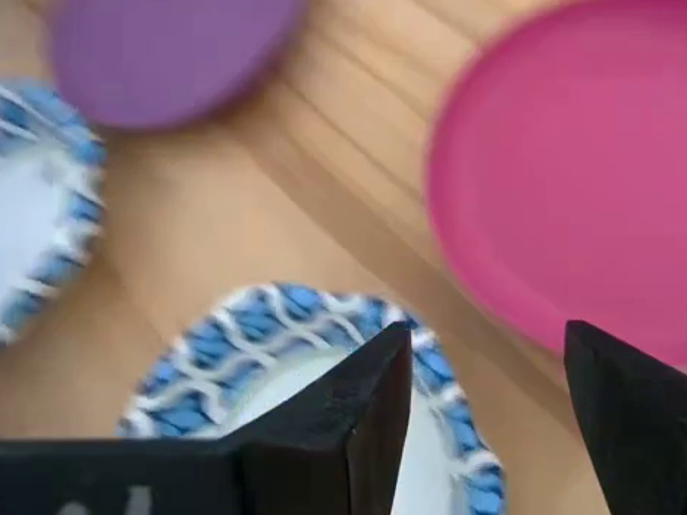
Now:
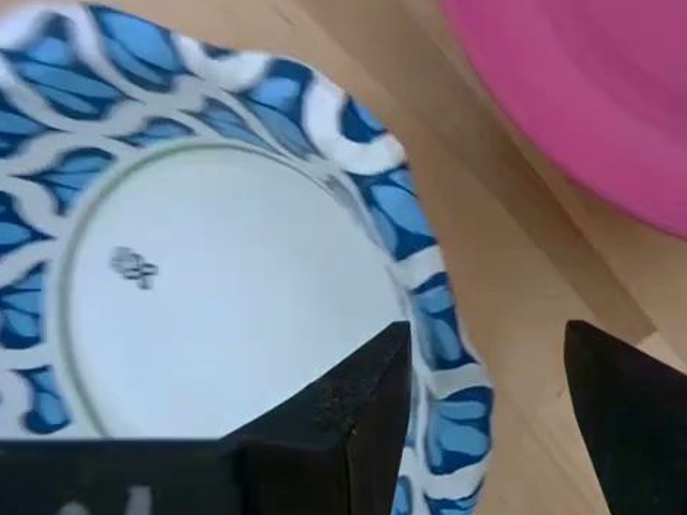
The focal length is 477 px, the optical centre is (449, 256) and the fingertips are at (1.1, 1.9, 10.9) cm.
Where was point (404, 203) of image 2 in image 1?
[442, 358]
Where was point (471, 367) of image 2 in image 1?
[489, 451]
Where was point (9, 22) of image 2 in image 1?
[235, 296]
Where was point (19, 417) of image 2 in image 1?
out of view
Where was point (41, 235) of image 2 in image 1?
[210, 421]
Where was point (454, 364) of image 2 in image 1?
[478, 449]
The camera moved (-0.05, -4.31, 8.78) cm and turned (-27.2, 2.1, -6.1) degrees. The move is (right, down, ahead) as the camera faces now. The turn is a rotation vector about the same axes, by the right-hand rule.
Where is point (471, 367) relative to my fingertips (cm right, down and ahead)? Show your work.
Same point in image 1: (489, 451)
Lens distortion: small
Without the rotation = (489, 451) rotated by (27.2, -2.1, 6.1) degrees = (461, 217)
Disparity in y = 217 - 367 = -150 px
Pixels from centre = 217 - 256 = -39 px
Depth = (focal length * move down - pixels from centre * move ahead) / disparity = (477 * (-4.31) - (-39) * 8.78) / (-150) = (-2055.87 - (-342.42)) / (-150) = -1713.45 / (-150) = 11.4 cm
Right of the camera = (x - centre x) * depth / focal length = (471 - 449) * 11.4 / 477 = 0.5 cm
Down from the camera = (y - centre y) * depth / focal length = (367 - 256) * 11.4 / 477 = 2.7 cm
Offset = (right, down, depth) - fingertips = (0.5, 2.7, 11.4) - (1.1, 1.9, 10.9) = (-0.6, 0.8, 0.5) cm
Between the fingers? yes
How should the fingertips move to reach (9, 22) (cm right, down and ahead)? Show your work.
Same point in image 1: (235, 296)
Lens distortion: small
Without the rotation = (235, 296) rotated by (27.2, -2.1, 6.1) degrees = (202, 30)
Disparity in x = 202 - 9 = 193 px
Pixels from centre = 202 - 449 = -247 px
Depth = (focal length * move right - pixels from centre * move ahead) / disparity = (477 * (-0.05) - (-247) * 8.78) / 193 = (-23.85 - (-2168.66)) / 193 = 2144.81 / 193 = 11.1 cm
Right of the camera = (x - centre x) * depth / focal length = (9 - 449) * 11.1 / 477 = -10.2 cm
Down from the camera = (y - centre y) * depth / focal length = (22 - 256) * 11.1 / 477 = -5.4 cm
Offset = (right, down, depth) - fingertips = (-10.2, -5.4, 11.1) - (1.1, 1.9, 10.9) = (-11.3, -7.3, 0.2) cm
Between the fingers? no
